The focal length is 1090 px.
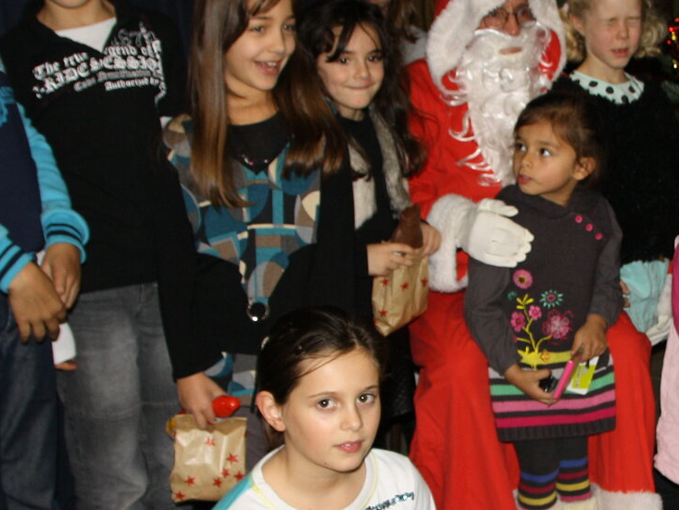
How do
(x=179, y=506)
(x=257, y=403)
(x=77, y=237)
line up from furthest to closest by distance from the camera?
1. (x=179, y=506)
2. (x=77, y=237)
3. (x=257, y=403)

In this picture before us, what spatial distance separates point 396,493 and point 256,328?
1.98 ft

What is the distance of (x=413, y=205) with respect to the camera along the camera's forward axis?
2.77 meters

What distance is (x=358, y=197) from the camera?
263 cm

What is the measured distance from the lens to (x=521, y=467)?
2.75 meters

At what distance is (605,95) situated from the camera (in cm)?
287

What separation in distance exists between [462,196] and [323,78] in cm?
53

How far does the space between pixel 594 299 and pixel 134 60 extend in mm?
1209

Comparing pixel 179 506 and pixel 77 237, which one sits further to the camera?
pixel 179 506

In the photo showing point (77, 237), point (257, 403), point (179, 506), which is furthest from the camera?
point (179, 506)

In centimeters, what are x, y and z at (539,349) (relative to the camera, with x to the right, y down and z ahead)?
(49, 23, 265)

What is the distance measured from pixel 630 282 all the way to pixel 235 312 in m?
1.06

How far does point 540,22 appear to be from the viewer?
3.03 metres

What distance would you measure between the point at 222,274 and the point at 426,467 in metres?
0.76

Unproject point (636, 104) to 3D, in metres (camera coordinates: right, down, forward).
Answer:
(0.80, -0.41, 2.87)

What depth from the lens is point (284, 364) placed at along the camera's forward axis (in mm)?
1981

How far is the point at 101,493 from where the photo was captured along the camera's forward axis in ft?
8.66

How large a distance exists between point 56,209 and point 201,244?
0.30m

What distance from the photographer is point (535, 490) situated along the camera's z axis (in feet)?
8.92

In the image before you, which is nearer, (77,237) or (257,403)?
(257,403)

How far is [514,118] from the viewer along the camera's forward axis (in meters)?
2.98

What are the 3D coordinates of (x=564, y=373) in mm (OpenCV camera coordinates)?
(551, 292, 2643)
